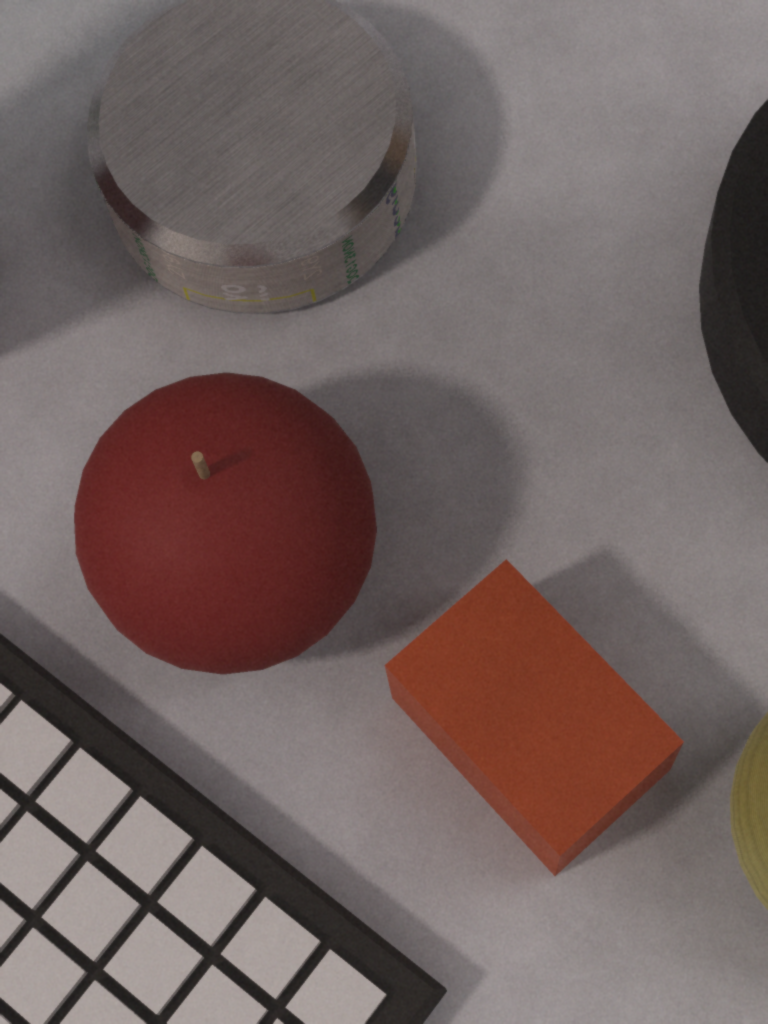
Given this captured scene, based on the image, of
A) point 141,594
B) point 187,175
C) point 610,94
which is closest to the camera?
point 141,594

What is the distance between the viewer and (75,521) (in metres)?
0.398

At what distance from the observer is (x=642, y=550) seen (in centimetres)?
43.5

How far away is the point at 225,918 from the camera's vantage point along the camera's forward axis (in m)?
0.394

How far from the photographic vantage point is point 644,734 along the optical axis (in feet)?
1.269

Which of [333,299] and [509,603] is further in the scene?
[333,299]

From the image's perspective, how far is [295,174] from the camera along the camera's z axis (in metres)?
0.437

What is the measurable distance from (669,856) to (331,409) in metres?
0.143

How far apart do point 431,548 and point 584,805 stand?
0.281 feet

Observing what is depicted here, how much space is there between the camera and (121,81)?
45.0 centimetres

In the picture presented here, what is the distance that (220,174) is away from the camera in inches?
17.27

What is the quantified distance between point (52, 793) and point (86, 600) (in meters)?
0.055

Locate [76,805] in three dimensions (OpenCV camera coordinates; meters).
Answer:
(-0.072, 0.069, 0.404)

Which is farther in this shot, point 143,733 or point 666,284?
point 666,284

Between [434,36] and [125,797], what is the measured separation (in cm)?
23.1

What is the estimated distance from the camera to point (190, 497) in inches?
14.83

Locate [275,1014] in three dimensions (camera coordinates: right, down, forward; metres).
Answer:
(-0.024, 0.113, 0.389)
